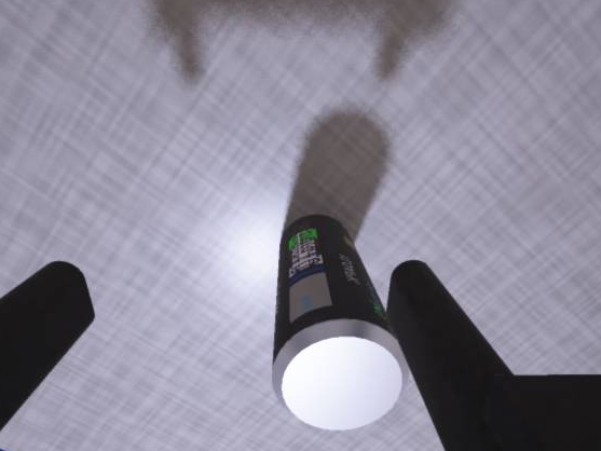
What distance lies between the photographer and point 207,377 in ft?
0.95

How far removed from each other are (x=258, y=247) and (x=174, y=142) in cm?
9.2

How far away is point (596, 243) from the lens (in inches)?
10.22

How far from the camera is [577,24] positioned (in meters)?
0.21

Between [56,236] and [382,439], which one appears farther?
[382,439]

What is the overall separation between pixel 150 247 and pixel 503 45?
26.8 centimetres

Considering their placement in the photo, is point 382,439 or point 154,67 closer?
point 154,67

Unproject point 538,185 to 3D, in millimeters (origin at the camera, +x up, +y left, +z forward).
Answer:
(28, -167, 243)

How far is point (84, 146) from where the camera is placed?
222 millimetres

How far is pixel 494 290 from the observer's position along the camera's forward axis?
0.27 metres

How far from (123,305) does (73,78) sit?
6.40 inches

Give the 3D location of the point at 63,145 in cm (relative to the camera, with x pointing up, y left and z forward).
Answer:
(5.3, 15.6, 22.2)

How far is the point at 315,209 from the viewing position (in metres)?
0.24

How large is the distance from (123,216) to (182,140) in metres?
0.07

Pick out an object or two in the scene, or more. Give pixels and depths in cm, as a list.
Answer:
- can (331, 331): 11.9 cm

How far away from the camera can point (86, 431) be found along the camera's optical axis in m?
0.30

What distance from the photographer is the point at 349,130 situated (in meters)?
0.23
